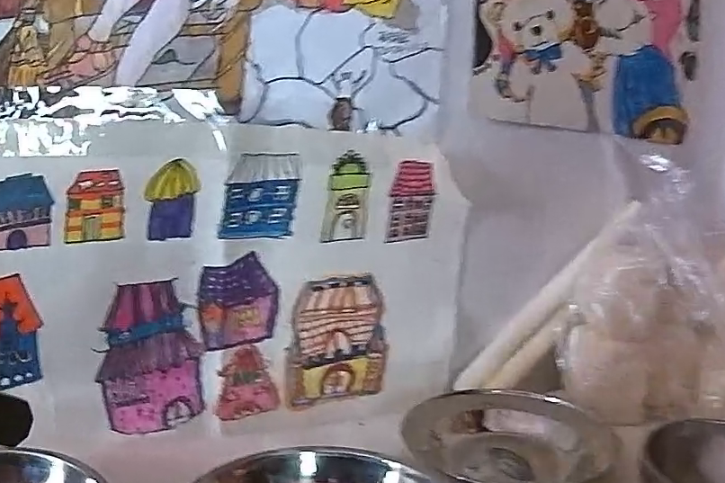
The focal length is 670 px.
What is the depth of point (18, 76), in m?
0.347
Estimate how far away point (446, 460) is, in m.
0.483
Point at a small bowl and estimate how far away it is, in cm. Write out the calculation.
Location: (503, 440)
Endpoints: (401, 432), (618, 450)
Size in the image = √((618 - 401)² + (450 - 432)²) = 218 px
Physical size ≈ 16.0 cm
Distance from the camera = focal length × physical size / size in the image = 670 × 16.0 / 218 = 49.2 cm
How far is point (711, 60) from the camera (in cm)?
61.8
